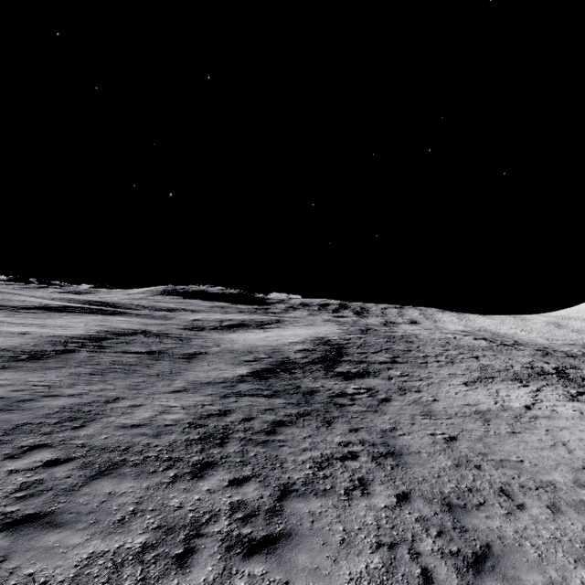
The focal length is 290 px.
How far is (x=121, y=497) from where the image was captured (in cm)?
584

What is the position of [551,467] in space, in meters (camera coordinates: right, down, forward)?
(8.87, 5.99, 10.01)

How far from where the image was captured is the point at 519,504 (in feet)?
25.2

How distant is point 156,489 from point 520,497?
9411 mm

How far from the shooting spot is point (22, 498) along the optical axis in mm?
5414

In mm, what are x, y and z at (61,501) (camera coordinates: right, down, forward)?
(-4340, 3927, 5500)

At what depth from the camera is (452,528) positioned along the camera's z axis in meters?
6.41

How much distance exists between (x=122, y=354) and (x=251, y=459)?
13847 millimetres

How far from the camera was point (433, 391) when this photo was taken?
60.4 ft

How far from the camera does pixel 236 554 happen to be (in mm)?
4918

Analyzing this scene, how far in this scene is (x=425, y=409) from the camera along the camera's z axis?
49.4 feet

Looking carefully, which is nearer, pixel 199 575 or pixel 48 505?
pixel 199 575

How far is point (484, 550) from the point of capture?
5887 millimetres

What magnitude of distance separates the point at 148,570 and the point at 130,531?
0.93 metres

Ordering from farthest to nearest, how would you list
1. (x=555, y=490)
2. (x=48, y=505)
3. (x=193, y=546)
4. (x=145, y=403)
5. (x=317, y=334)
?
(x=317, y=334), (x=145, y=403), (x=555, y=490), (x=48, y=505), (x=193, y=546)

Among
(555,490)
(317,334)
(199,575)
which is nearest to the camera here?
(199,575)

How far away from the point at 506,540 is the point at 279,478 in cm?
511

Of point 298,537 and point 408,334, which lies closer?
point 298,537

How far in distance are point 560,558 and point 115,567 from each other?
8.32 m

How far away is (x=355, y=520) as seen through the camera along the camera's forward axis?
622cm

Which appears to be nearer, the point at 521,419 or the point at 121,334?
the point at 521,419

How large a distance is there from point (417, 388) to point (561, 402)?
8.86 m

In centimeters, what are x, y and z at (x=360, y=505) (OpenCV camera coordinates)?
(157, 493, 675)
